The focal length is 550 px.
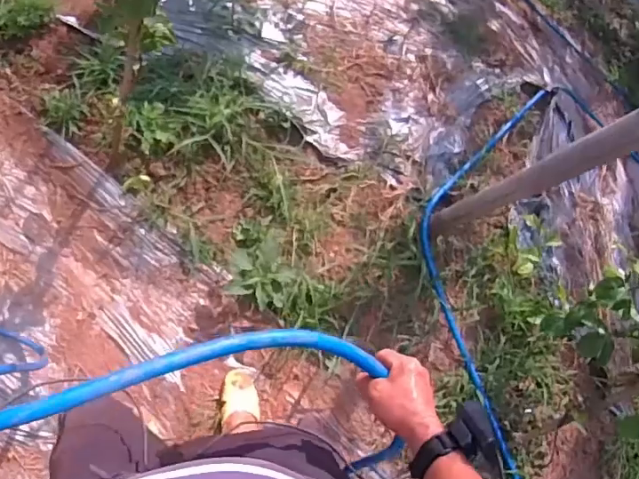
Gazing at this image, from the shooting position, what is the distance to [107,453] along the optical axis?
621mm

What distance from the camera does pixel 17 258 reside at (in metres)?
1.275

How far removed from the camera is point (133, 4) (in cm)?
91.9

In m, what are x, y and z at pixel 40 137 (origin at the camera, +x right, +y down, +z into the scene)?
(-0.754, -0.306, 1.374)

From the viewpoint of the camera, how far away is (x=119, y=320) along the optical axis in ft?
4.260

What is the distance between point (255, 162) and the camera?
1.499 metres

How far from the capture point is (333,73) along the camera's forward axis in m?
1.776

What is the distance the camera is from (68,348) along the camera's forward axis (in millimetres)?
1214

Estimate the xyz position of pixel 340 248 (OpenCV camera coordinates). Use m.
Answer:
(0.059, 0.023, 1.535)

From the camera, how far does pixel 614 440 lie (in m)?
1.550

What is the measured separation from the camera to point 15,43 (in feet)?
4.641
